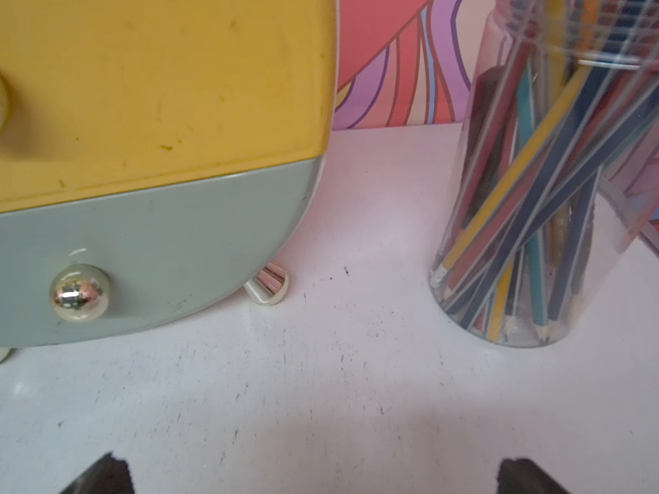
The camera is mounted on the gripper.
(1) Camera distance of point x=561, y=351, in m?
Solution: Approximately 0.205 meters.
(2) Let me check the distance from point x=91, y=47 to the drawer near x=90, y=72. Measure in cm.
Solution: Approximately 0.7 centimeters.
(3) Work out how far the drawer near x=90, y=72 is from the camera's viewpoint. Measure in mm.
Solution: Approximately 118 millimeters.
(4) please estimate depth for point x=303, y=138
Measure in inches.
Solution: Approximately 5.9 inches.
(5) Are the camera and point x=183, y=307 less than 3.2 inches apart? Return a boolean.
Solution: False
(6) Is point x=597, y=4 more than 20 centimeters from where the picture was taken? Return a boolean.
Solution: False
